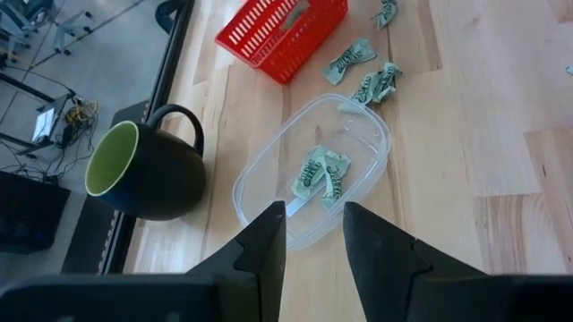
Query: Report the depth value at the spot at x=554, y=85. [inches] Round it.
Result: about 9 inches
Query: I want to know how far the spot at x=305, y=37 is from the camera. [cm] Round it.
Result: about 34 centimetres
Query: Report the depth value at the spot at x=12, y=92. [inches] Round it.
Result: about 129 inches
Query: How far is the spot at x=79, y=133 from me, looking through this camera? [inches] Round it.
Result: about 100 inches
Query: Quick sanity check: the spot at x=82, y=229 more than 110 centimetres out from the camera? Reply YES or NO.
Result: YES
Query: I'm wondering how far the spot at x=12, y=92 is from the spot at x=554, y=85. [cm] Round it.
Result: about 462 centimetres
